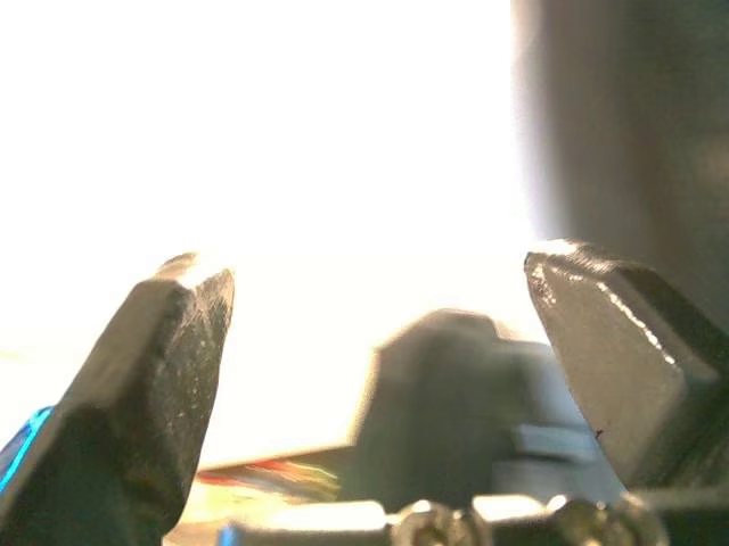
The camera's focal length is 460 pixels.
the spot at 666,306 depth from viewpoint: 6.7 centimeters.
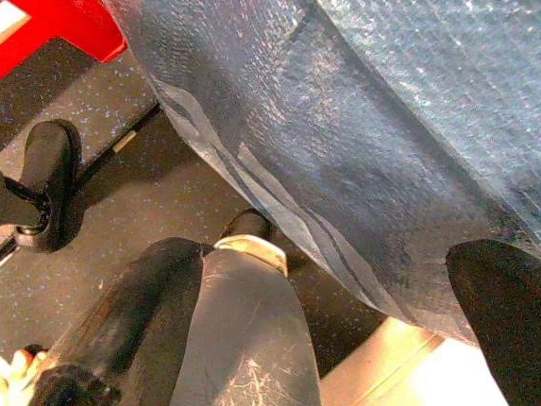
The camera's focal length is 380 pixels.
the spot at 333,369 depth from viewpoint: 60.7 centimeters.
